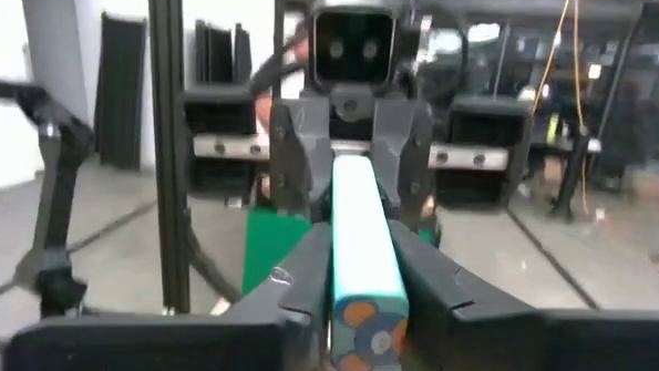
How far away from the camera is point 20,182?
12.313ft

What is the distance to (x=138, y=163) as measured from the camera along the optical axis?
4.196 meters

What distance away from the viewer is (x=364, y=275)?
0.257 ft

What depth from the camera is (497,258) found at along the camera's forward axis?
297.5 cm

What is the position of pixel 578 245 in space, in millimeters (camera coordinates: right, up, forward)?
(2283, -547, 3282)

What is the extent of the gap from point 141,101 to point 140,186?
0.972 meters

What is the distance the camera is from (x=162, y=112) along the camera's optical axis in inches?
19.87

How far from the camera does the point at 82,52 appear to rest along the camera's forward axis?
4.009 metres

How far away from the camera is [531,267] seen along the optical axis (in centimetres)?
286.5

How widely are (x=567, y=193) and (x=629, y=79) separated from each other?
183.3 centimetres

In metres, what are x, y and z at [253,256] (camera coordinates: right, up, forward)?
(-0.358, -0.332, 1.695)

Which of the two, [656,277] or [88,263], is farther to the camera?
[656,277]

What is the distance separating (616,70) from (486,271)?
343.7cm

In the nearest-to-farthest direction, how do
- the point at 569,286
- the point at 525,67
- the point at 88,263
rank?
1. the point at 88,263
2. the point at 569,286
3. the point at 525,67

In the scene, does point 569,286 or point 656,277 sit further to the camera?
point 656,277

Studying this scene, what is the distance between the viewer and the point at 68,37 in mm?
3952

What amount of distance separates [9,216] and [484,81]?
17.217 feet

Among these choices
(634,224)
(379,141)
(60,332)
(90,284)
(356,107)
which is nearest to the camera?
(60,332)

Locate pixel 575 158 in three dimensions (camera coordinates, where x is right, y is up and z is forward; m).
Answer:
(2.573, 0.279, 3.736)

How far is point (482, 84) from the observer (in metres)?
4.632

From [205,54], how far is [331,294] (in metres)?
4.045

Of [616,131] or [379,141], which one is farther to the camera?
[616,131]

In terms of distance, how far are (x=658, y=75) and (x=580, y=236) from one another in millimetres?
2461
